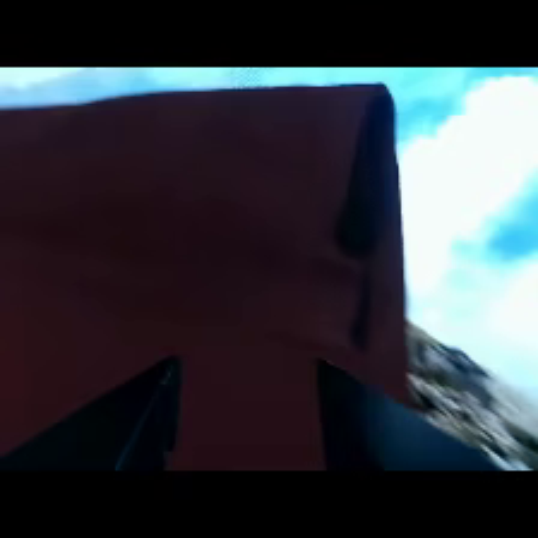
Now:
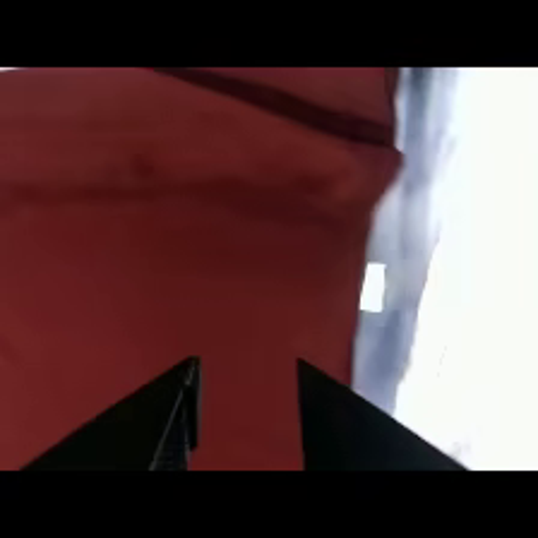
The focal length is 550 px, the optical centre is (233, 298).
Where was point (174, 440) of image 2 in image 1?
on the gripper
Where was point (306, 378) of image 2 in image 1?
on the gripper
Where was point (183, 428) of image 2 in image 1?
on the gripper
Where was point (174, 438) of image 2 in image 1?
on the gripper
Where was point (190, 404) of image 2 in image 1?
on the gripper
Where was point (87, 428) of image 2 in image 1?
on the gripper
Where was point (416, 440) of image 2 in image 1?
on the gripper
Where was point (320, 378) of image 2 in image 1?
on the gripper
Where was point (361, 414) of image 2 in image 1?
on the gripper
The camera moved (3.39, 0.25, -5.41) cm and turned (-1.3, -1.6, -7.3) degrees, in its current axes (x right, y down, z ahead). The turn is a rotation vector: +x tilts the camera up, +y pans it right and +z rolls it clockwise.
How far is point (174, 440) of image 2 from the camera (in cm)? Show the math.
In image 1: it moves with the camera, so can't triangulate
Estimated depth: about 13.1 cm
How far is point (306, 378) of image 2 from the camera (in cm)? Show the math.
In image 1: it moves with the camera, so can't triangulate
Estimated depth: about 14.8 cm
